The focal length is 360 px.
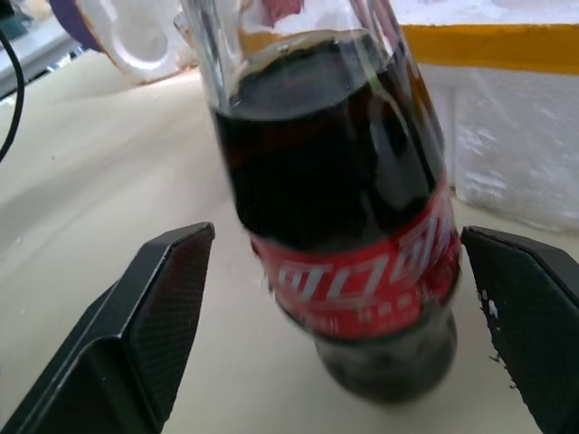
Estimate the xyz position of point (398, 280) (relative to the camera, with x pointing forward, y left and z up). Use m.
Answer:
(0.084, -0.027, -0.015)

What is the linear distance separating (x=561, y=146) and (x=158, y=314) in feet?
0.497

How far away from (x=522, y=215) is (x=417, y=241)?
0.120 meters

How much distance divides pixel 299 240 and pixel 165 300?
0.100ft

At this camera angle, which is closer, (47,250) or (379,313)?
(379,313)

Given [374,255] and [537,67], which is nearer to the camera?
[374,255]

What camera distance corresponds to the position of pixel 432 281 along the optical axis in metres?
0.091

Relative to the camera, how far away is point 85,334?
0.057 metres

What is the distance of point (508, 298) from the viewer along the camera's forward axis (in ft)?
0.255

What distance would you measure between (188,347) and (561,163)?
5.99 inches

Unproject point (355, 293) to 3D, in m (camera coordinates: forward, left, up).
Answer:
(0.084, -0.016, -0.018)

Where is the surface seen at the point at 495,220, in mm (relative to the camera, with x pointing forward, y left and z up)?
(172, -102, -2)

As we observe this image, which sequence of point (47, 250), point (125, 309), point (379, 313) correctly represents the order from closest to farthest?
1. point (125, 309)
2. point (379, 313)
3. point (47, 250)

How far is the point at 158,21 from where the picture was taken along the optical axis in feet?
1.346

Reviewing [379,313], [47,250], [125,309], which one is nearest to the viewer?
[125,309]

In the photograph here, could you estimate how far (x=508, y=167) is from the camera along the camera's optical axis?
153 millimetres

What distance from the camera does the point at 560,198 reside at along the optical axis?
152 millimetres

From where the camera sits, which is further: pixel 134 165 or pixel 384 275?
pixel 134 165

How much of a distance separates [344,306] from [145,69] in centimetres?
45.4

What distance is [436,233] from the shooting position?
8.6cm

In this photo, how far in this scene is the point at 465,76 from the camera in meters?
0.133

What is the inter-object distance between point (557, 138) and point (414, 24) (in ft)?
0.224

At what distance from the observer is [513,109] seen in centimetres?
13.2
